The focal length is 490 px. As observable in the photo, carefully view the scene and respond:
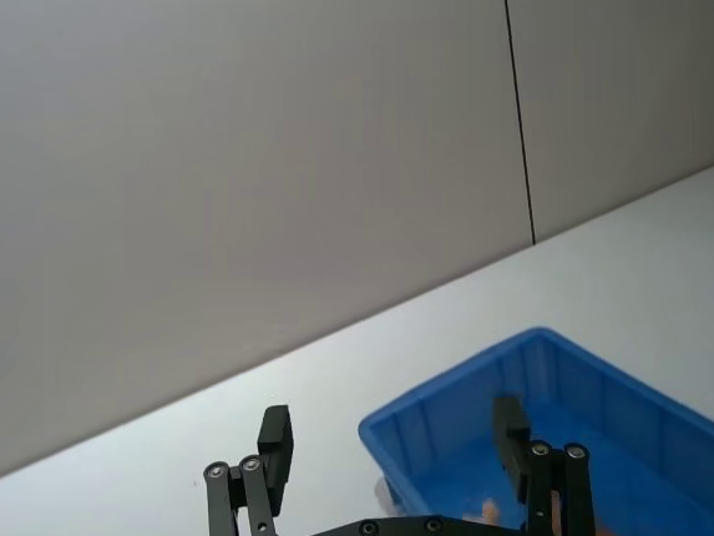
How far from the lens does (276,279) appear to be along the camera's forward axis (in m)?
0.576

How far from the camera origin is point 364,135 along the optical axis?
557 mm

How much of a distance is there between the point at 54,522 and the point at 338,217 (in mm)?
399

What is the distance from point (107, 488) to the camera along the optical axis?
0.462 m

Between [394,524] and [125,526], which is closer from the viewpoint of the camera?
[394,524]

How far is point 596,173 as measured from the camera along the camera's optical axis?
69.6cm

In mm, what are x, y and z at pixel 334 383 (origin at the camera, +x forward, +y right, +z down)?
(521, -23, 121)

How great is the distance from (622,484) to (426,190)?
0.377 m

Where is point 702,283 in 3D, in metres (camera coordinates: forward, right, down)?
(0.509, 0.364, 0.016)

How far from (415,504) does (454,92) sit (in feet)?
1.511

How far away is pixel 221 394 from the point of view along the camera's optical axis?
1.824 feet

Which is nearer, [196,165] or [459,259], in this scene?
[196,165]

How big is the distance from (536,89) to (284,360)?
46.4cm

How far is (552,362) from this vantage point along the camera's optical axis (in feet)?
1.317

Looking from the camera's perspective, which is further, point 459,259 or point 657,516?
point 459,259

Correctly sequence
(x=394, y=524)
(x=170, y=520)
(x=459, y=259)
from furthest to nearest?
1. (x=459, y=259)
2. (x=170, y=520)
3. (x=394, y=524)

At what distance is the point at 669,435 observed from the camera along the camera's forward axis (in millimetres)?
314

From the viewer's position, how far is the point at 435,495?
0.357 m

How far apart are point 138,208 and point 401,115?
0.305 meters

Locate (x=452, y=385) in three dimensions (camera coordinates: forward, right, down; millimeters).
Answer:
(377, 73, 90)

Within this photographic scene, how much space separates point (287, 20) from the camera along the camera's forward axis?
0.489 m

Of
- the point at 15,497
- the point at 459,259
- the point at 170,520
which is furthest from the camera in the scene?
the point at 459,259

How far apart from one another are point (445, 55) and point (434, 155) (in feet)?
0.378
